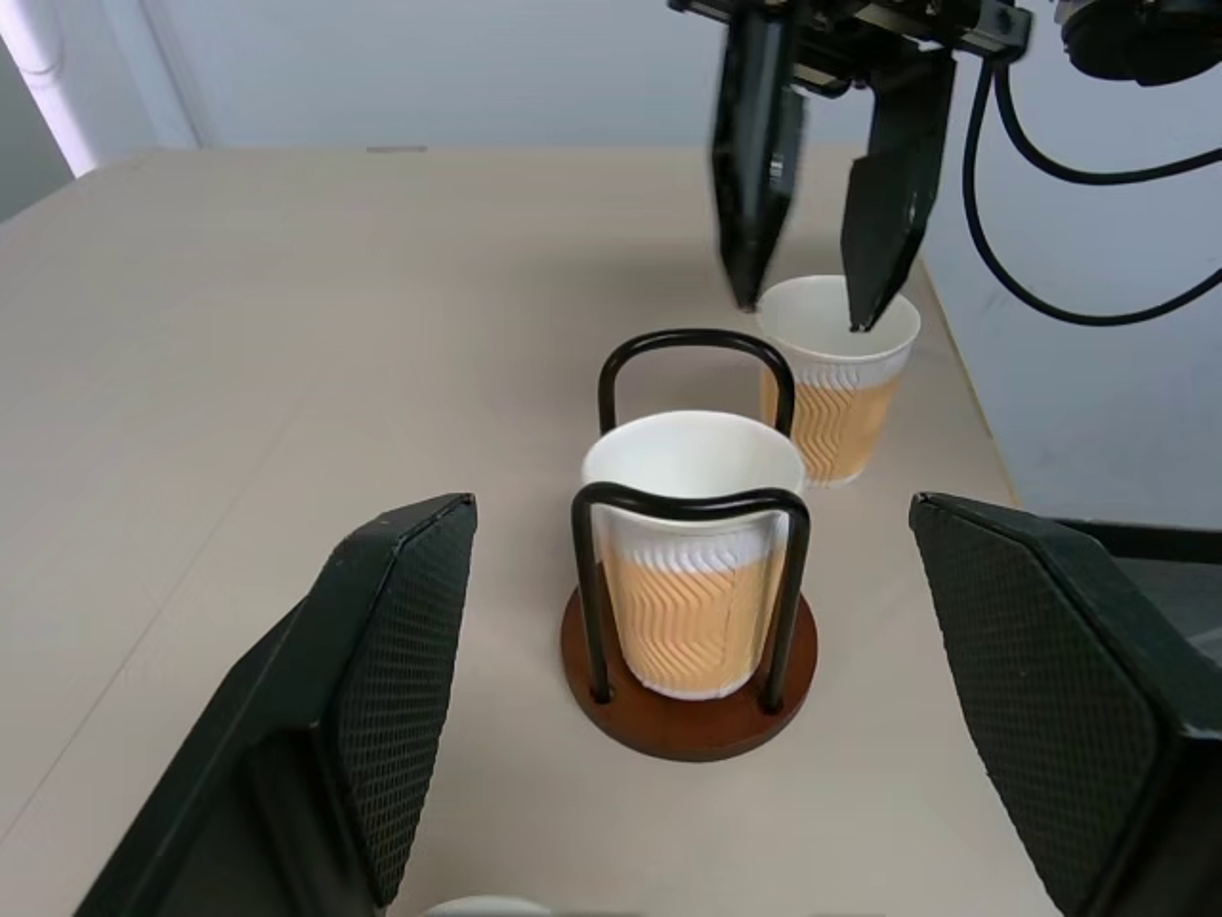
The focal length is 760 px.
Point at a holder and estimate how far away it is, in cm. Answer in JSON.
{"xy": [663, 726], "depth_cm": 27.7}
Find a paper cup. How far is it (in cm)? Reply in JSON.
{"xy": [846, 373], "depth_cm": 32.4}
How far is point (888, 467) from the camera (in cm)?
38.6
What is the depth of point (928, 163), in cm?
20.5
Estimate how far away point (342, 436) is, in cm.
41.9
